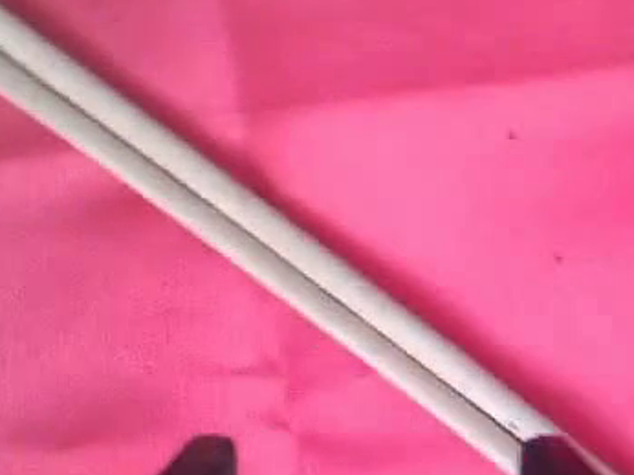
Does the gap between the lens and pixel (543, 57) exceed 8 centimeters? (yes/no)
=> Yes
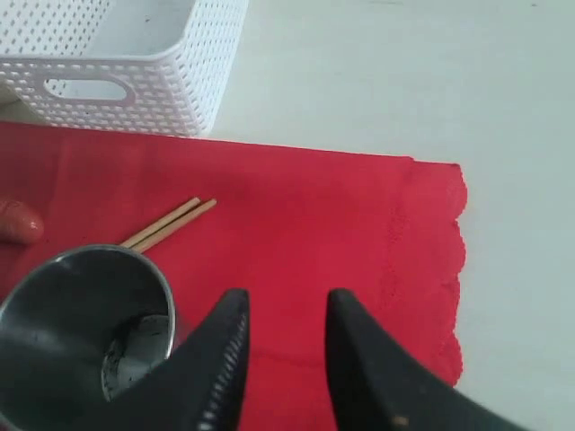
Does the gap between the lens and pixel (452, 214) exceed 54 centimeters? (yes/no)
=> No
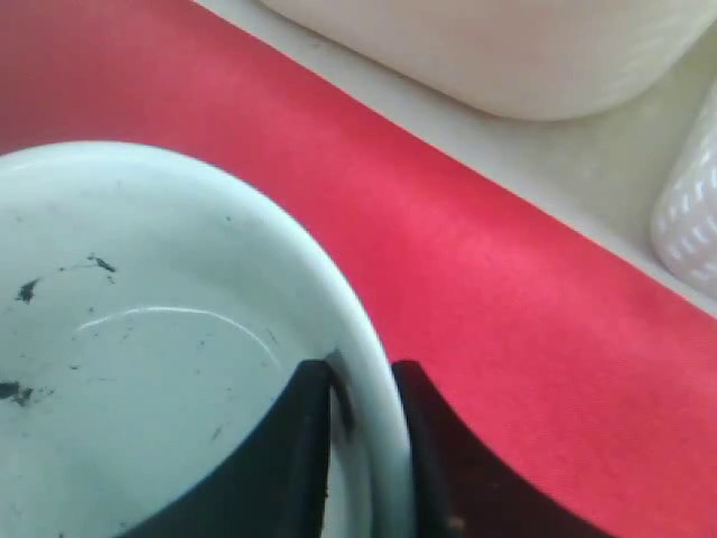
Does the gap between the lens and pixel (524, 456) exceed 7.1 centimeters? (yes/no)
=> Yes
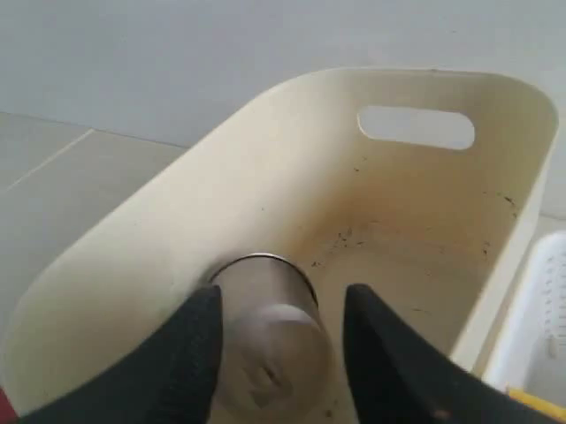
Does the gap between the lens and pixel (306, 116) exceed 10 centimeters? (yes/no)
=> Yes
